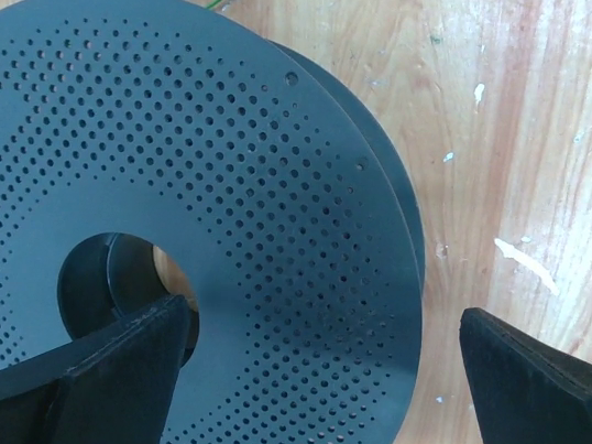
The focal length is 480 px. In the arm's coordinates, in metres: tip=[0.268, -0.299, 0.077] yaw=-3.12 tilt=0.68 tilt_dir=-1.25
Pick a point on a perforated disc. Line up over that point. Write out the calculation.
Perforated disc: pixel (269, 203)
Spot straight below the gripper: (323, 310)
Offset right in the picture ≈ -0.015 m
Offset up in the picture ≈ 0.033 m
Picture right, in the arm's axes = (cos(yaw), sin(yaw)) = (cos(-3.12), sin(-3.12)) = (-1.000, -0.022)
Picture up, in the arm's axes = (-sin(yaw), cos(yaw)) = (0.022, -1.000)
Move = offset right × picture right + offset up × picture up = -0.015 × (-1.000, -0.022) + 0.033 × (0.022, -1.000) = (0.016, -0.033) m
Target = tip + move = (0.268, -0.299) + (0.016, -0.033) = (0.284, -0.332) m
Distance to move = √(0.016² + (-0.033)²) = 0.037 m
Lined up before the move (within 0.02 m)? 0.037 ≥ 0.02, so no
